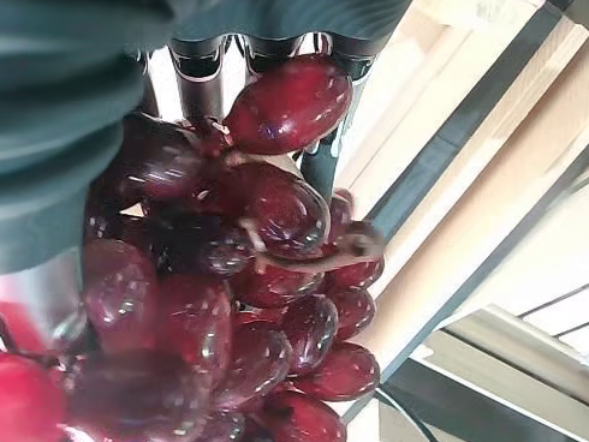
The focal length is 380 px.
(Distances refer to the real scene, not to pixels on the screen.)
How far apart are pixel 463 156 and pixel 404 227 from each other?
0.281ft

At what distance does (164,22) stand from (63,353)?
65mm

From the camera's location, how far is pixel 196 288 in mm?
87

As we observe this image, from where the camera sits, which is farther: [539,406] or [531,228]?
[539,406]

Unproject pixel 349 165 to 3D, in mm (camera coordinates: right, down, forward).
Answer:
(68, -70, 512)

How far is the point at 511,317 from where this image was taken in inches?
25.08

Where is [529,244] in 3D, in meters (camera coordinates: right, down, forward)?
(0.224, 0.025, 0.406)

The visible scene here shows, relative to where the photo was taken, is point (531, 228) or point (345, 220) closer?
point (345, 220)

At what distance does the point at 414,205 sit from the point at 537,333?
0.393 metres

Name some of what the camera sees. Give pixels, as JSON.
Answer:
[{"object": "red grapes", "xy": [271, 204]}]

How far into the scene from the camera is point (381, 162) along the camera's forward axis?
0.438 m

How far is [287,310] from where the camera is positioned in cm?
11.5

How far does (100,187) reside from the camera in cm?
9.1

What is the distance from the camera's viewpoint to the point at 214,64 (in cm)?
12.4

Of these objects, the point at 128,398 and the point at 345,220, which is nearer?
the point at 128,398

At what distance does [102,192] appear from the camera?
9.1cm

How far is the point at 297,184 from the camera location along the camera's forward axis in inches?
3.89

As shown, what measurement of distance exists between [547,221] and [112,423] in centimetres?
43.5
